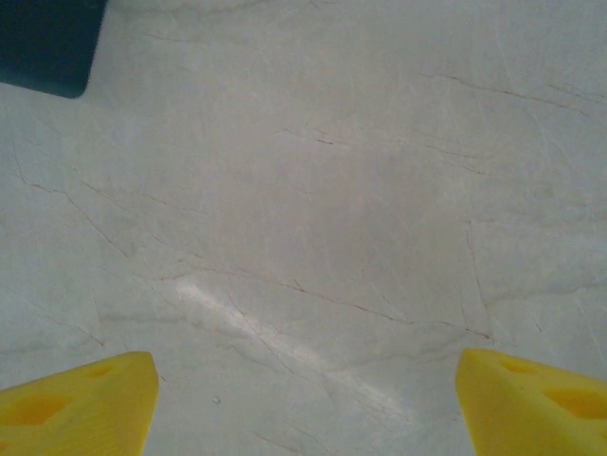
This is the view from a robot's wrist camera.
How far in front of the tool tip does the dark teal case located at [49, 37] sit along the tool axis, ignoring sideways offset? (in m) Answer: Close to 0.159 meters.
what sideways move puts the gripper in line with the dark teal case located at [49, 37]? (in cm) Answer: Around 13.9 centimeters left.
